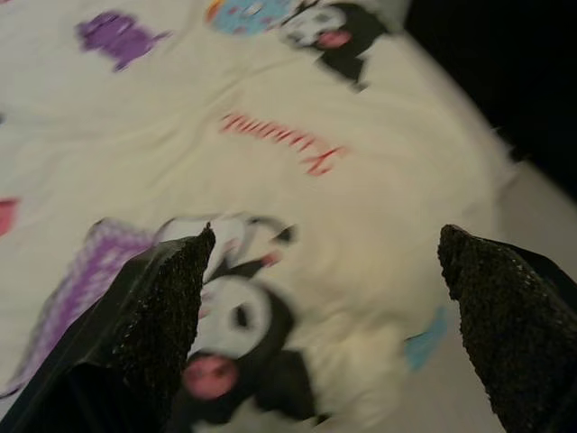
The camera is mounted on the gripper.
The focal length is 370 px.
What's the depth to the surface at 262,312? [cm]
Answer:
30
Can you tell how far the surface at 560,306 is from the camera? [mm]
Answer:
64
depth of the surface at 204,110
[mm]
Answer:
406
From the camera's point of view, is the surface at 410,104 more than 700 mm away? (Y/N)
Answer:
N
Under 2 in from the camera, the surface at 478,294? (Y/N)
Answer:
N
